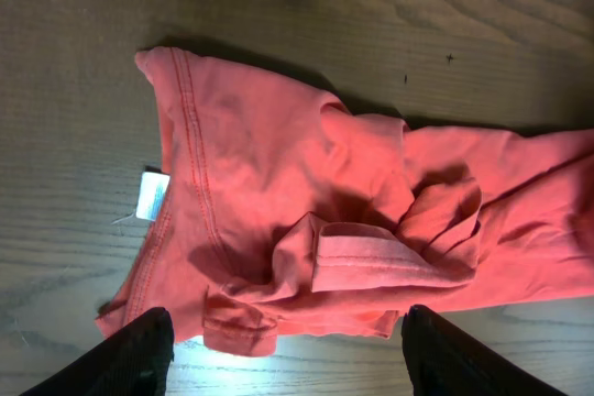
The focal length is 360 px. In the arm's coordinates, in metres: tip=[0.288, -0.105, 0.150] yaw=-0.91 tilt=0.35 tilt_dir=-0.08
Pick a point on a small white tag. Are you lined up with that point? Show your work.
Small white tag: pixel (155, 180)
Where the gripper would land: (233, 208)
Gap right in the image ≈ -0.049 m
Gap up in the image ≈ 0.017 m
Image right, in the arm's axes = (cos(yaw), sin(yaw)) = (cos(-0.91), sin(-0.91)) = (0.614, -0.790)
Image up, in the arm's axes = (-sin(yaw), cos(yaw)) = (0.790, 0.614)
Move = gap right × image right + gap up × image up = -0.049 × (0.614, -0.790) + 0.017 × (0.790, 0.614) = (-0.017, 0.049) m
Target = tip + move = (0.288, -0.105) + (-0.017, 0.049) = (0.271, -0.056) m
Distance to move = √((-0.017)² + 0.049²) = 0.052 m
Lined up (within 0.02 m)? 0.052 ≥ 0.02, so no
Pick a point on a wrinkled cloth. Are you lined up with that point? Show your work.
Wrinkled cloth: pixel (343, 218)
Where the gripper would land: (233, 208)
Gap right in the image ≈ 0.077 m
Gap up in the image ≈ -0.010 m
Image right, in the arm's axes = (cos(yaw), sin(yaw)) = (cos(-0.91), sin(-0.91)) = (0.614, -0.790)
Image up, in the arm's axes = (-sin(yaw), cos(yaw)) = (0.790, 0.614)
Move = gap right × image right + gap up × image up = 0.077 × (0.614, -0.790) + (-0.010) × (0.790, 0.614) = (0.039, -0.067) m
Target = tip + move = (0.288, -0.105) + (0.039, -0.067) = (0.327, -0.172) m
Distance to move = √(0.039² + (-0.067)²) = 0.078 m
Lined up (within 0.02 m)? 0.078 ≥ 0.02, so no
